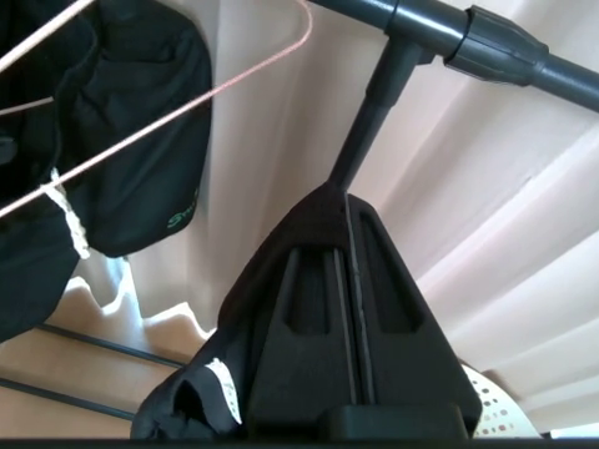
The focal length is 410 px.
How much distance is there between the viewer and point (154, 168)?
58.8 cm

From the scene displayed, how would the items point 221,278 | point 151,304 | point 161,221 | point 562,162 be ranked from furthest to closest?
point 151,304 > point 221,278 > point 161,221 > point 562,162

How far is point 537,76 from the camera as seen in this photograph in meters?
0.236

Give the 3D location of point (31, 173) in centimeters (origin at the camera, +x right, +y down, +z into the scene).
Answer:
(-26.7, -5.0, 40.7)

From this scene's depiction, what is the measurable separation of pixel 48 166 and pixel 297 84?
0.344 m

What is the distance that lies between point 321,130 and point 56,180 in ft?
1.175

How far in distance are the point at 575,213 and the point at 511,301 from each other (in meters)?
0.274

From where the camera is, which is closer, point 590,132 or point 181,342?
point 590,132

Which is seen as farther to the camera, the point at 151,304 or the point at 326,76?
the point at 151,304

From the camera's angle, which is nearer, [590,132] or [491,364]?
[590,132]

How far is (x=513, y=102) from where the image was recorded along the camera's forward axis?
50.6 cm

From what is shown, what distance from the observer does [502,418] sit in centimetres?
111.8

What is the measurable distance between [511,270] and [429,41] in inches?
24.12

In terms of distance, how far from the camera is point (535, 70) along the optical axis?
23.3 cm

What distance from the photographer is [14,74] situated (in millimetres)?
418

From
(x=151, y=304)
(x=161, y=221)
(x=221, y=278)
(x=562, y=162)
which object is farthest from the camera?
(x=151, y=304)

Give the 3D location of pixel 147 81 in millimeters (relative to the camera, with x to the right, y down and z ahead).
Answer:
(-175, -166, 472)

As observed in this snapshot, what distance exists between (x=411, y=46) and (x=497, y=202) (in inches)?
16.92

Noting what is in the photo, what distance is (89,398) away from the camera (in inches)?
44.51

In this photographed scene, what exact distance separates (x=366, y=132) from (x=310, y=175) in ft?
1.242

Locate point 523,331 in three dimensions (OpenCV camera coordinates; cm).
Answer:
(50.0, 23.8, 88.2)

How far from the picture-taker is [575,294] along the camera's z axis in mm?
731

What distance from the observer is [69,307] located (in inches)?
48.89
